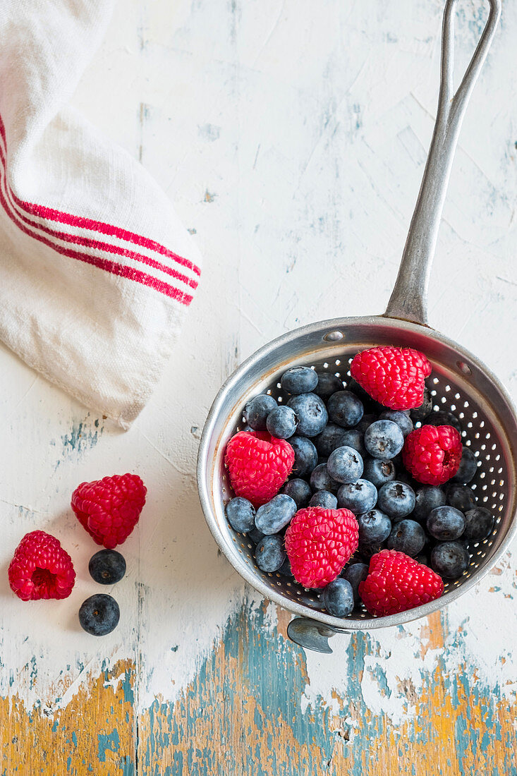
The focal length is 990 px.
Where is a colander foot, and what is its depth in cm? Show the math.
Location: (311, 634)
Endpoints: (287, 627), (348, 631)
Size in pixels = √((348 - 287)² + (631 - 627)²) = 61 px
Physical size ≈ 2.4 cm
Distance from the camera = focal length × physical size / size in pixels = 990 × 2.4 / 61 = 39.0 cm
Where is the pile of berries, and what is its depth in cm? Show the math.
Location: (357, 484)
Endpoints: (281, 377), (441, 591)
Size in pixels = √((441 - 281)² + (591 - 377)²) = 267 px
Physical size ≈ 10.5 cm
Distance from the camera = focal length × physical size / size in pixels = 990 × 10.5 / 267 = 38.9 cm
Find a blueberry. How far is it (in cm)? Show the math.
Location: (339, 440)
Endpoints: (314, 440), (363, 440)
Size in pixels = 363 - 314 = 49 px
Physical size ≈ 2.0 cm
Distance from the camera = focal length × physical size / size in pixels = 990 × 2.0 / 49 = 40.4 cm
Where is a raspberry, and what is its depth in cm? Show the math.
Location: (398, 583)
Endpoints: (359, 587), (441, 580)
Size in pixels = √((441 - 359)² + (587 - 580)²) = 82 px
Physical size ≈ 3.1 cm
Distance from the camera = focal length × physical size / size in pixels = 990 × 3.1 / 82 = 37.4 cm
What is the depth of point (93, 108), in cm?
47.9
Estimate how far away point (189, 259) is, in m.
0.45
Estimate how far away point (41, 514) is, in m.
0.44
